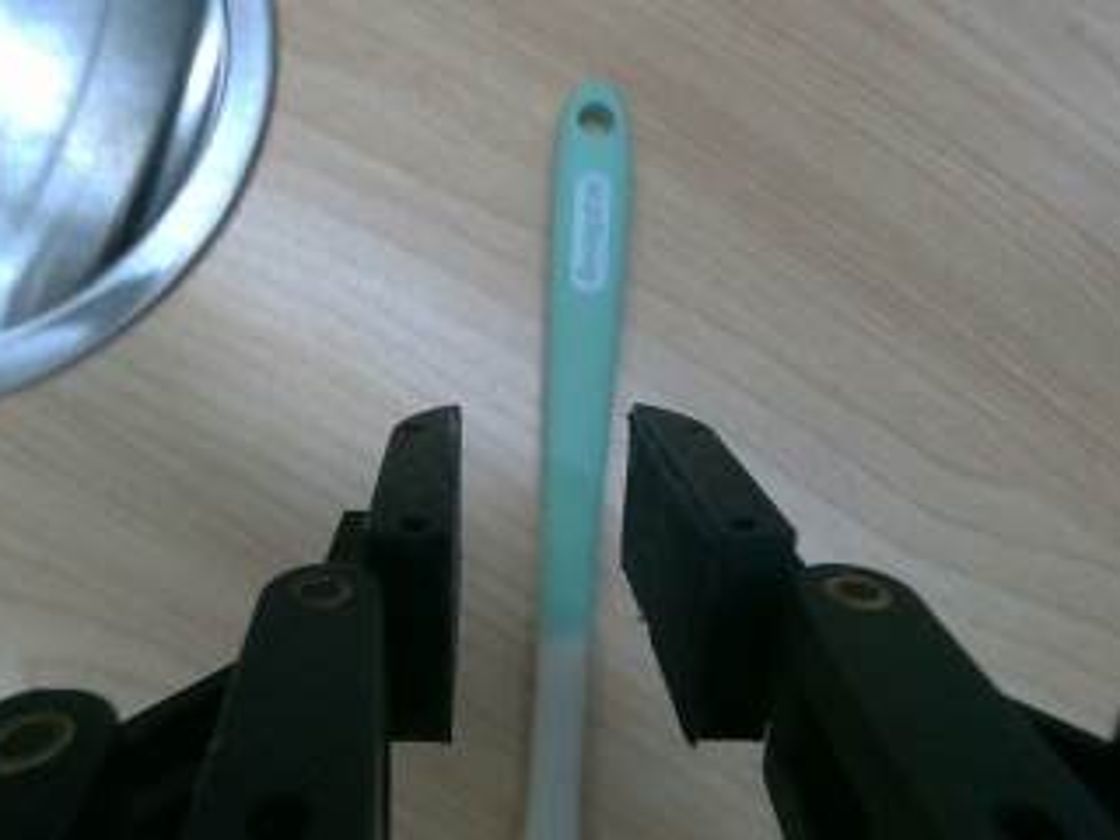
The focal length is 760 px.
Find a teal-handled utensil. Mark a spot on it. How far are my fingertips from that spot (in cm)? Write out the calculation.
Where the fingertips would meet: pixel (541, 477), depth ≈ 11.2 cm
Teal-handled utensil: pixel (582, 330), depth ≈ 14.9 cm
Ahead = object depth − fingertip depth = 14.9 − 11.2 = 3.7 cm
Right of the fingertips ≈ 1.1 cm
Down from the fingertips ≈ -2.6 cm
Straight-line distance = √(ahead² + right² + down²) = √(3.7² + 1.1² + (-2.6)²) = 4.7 cm
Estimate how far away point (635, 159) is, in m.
0.157
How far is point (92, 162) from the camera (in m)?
0.156
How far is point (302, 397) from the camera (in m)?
0.151
